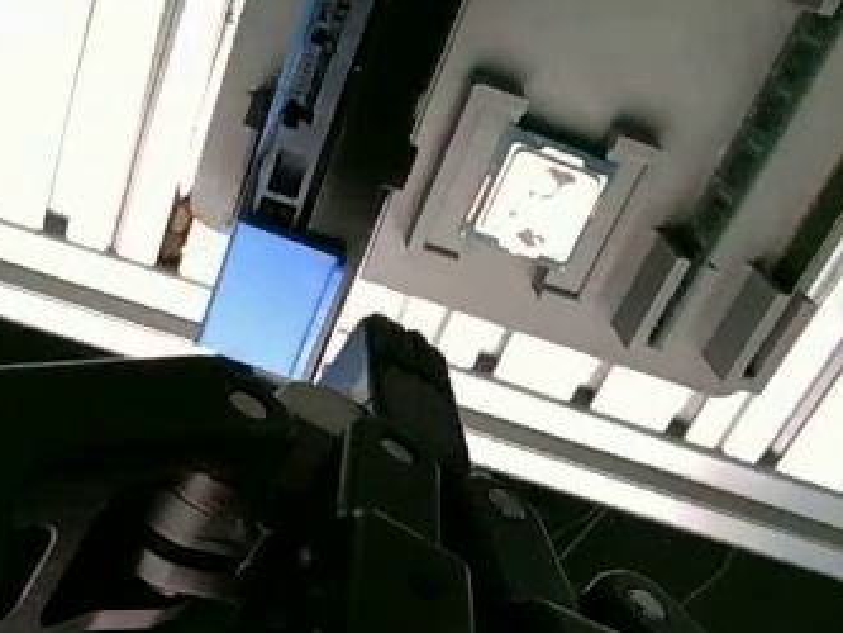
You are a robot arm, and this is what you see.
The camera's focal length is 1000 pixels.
> how wide the square silver processor chip at pixel (540, 193) is? Report lengths in metres. Round it.
Somewhere near 0.03 m.
> Tell me how far into the scene the square silver processor chip at pixel (540, 193) sits, measured from the camera. Report lengths in metres. Round it.
0.31 m from the camera.
